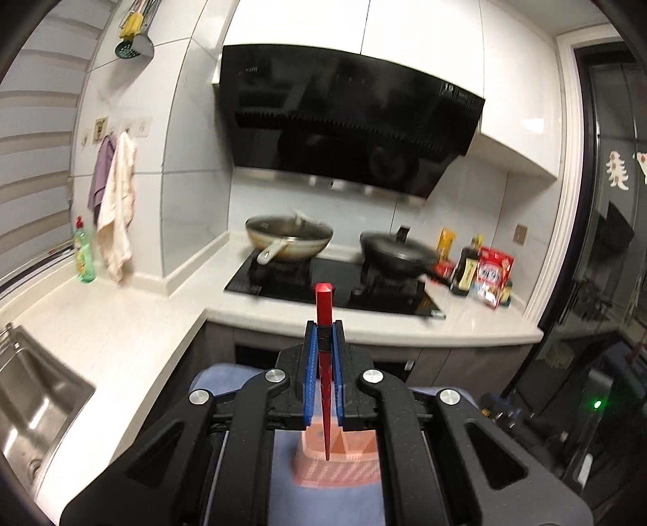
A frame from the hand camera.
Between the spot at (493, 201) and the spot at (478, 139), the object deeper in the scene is the spot at (493, 201).
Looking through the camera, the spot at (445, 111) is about 64 cm away.
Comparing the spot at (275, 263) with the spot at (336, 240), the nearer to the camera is the spot at (275, 263).
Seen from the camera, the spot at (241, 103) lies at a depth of 68 cm.
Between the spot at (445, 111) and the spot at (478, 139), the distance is 21 cm.
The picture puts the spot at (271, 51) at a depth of 55 cm.
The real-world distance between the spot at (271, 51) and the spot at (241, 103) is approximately 21 cm.
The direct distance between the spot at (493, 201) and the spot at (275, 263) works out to 121 cm.
